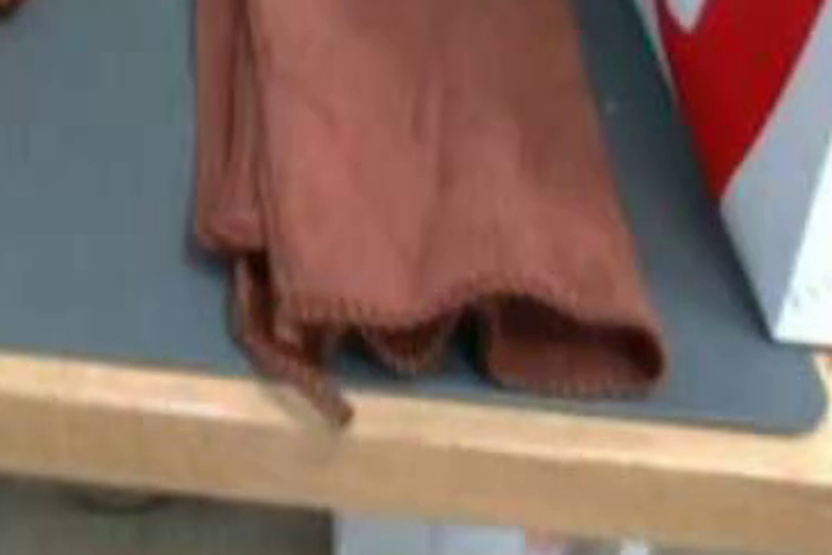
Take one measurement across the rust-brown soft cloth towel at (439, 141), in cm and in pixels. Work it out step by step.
Real size ≈ 12.9 cm
Edges: (198, 164), (599, 126)
Apparent size = sqrt((599 - 198)^2 + (164 - 126)^2) = 403 px
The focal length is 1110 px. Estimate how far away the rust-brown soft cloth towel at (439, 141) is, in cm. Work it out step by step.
Distance from the camera = focal length * real size / apparent size = 1110 * 12.9 / 403 = 35.5 cm
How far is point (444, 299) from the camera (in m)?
0.280
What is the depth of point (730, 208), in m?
0.336
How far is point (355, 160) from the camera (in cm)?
32.0
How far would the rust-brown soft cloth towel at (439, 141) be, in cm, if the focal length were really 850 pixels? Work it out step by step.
Distance from the camera = focal length * real size / apparent size = 850 * 12.9 / 403 = 27.2 cm
